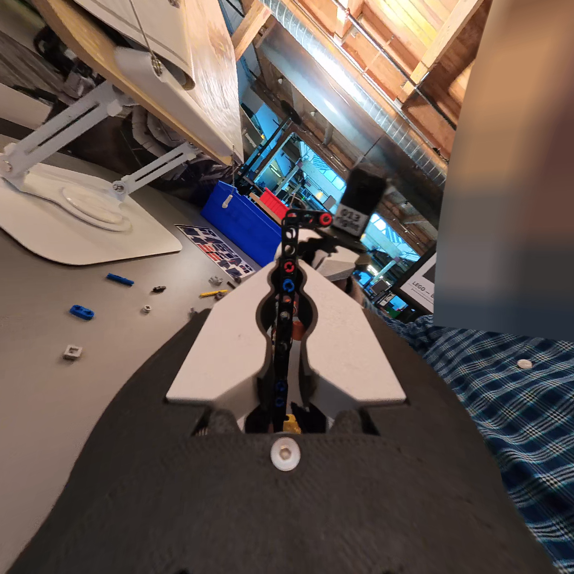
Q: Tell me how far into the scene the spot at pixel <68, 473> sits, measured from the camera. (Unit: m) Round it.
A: 0.12 meters
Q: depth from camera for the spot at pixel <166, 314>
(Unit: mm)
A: 261 millimeters
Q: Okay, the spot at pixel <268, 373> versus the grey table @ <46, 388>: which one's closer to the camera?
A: the spot at pixel <268, 373>
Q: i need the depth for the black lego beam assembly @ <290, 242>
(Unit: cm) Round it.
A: 12 centimeters
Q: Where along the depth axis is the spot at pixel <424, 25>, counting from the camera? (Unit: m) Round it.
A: 2.85 meters
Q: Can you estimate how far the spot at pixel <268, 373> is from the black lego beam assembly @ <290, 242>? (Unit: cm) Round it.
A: 7 centimeters
